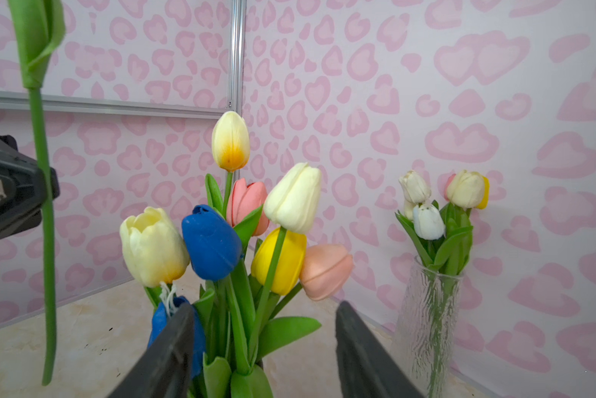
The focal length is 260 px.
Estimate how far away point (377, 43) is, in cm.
52.9
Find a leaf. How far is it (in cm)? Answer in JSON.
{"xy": [284, 330], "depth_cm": 18.4}
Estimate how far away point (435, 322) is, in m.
0.375
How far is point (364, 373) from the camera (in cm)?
6.7
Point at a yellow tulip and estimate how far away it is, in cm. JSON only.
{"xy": [152, 243], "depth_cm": 13.9}
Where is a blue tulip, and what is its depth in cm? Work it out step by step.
Location: (213, 243)
Edges: (187, 249), (237, 233)
Size in the image = √((237 − 187)² + (249 − 233)²) = 52 px
Physical size ≈ 3.0 cm
Depth = focal length × physical size ÷ size in the image = 260 × 3.0 ÷ 52 = 15.0 cm
